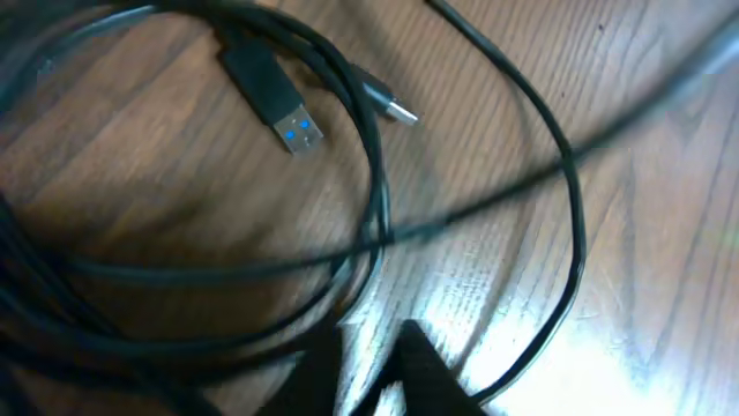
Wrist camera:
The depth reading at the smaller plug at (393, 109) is 14.7cm.
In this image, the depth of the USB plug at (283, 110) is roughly 12.9cm.
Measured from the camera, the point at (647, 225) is 19.2cm away.
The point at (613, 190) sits 18.7cm from the camera.
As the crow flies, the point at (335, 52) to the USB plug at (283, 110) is 2.9cm.
